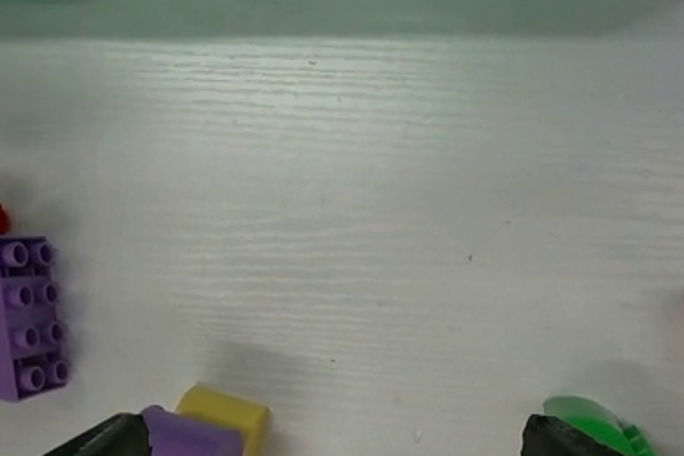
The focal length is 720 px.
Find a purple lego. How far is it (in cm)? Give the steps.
Pixel: (8, 293)
Opposite edges: (1, 237), (23, 397)
Apparent span = sqrt((23 - 1)^2 + (397 - 237)^2) = 162 px
Physical span: about 6.1 cm
Depth = focal length * physical span / apparent span = 720 * 6.1 / 162 = 27.1 cm
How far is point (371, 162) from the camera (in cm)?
25.7
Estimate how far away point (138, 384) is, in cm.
29.0
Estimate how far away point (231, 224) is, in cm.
27.3
